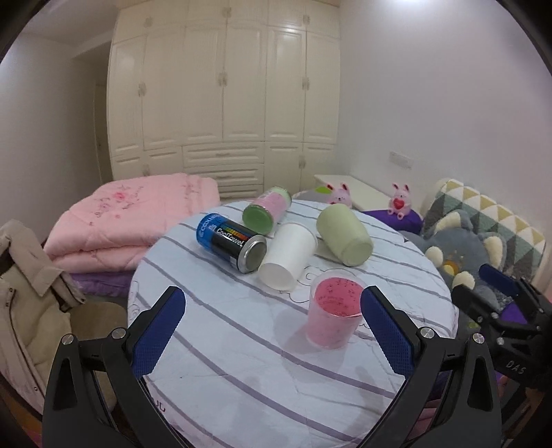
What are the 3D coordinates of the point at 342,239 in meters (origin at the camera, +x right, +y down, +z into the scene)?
(0.113, 0.020, 0.328)

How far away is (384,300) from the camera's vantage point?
0.288 ft

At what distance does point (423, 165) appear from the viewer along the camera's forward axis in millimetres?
1043

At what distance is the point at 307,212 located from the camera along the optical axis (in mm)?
520

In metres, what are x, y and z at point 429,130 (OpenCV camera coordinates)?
(0.962, -0.587, 0.928)

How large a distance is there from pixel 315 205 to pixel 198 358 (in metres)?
0.463

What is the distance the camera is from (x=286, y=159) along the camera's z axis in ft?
6.711

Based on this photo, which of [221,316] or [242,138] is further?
[242,138]

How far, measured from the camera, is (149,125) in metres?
1.574

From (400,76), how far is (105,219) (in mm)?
1957

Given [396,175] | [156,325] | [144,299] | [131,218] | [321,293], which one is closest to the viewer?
[156,325]

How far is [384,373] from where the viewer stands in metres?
0.162

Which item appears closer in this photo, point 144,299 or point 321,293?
point 321,293

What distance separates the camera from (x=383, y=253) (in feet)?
1.204

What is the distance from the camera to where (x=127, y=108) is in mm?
1422

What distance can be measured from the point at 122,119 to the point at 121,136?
0.166 metres

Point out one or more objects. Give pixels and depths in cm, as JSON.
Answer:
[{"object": "pale green cup", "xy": [345, 237], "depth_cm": 32.4}, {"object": "white paper cup", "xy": [288, 255], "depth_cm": 27.6}, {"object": "round striped table", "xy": [241, 344], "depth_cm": 20.6}, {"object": "folded pink quilt", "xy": [131, 220], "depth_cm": 77.1}]

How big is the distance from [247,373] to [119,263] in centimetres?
82.4
